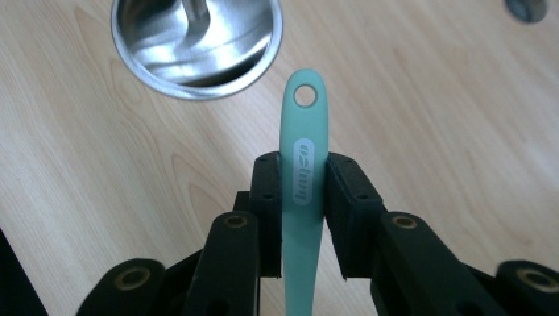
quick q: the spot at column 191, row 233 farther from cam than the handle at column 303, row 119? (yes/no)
yes

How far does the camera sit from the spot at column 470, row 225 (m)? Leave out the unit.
0.251

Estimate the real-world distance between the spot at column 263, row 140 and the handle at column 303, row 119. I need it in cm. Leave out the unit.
14.9

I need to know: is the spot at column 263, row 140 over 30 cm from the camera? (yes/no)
no

